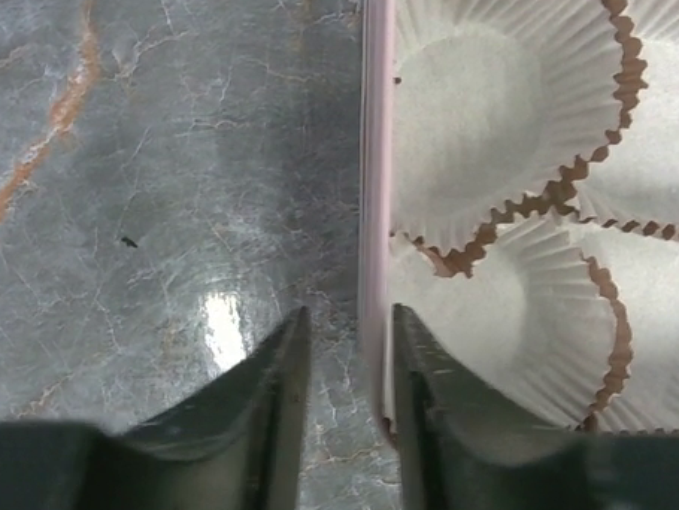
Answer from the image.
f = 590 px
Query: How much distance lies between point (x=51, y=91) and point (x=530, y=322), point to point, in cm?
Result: 16.2 centimeters
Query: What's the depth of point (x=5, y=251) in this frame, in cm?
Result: 18.4 centimeters
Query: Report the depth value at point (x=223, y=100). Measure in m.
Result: 0.180 meters
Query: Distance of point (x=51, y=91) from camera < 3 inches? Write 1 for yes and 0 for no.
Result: 0
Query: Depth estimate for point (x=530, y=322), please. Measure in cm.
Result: 17.7 centimeters
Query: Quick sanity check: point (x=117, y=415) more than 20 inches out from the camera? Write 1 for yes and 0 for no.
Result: 0
